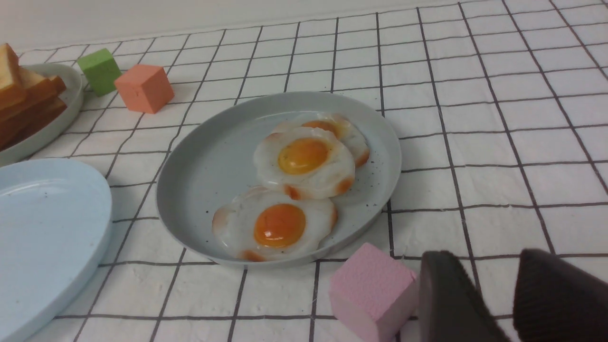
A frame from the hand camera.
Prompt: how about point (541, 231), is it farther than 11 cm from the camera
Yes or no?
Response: Yes

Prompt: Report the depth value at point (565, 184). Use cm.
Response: 29.5 cm or so.

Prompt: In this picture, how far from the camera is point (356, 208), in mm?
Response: Point (356, 208) sits about 305 mm away.

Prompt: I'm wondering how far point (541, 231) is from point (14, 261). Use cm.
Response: Estimated: 37.0 cm.

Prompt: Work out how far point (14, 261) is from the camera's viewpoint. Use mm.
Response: Somewhere near 321 mm.

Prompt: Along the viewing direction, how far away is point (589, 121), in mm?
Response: That's 334 mm.

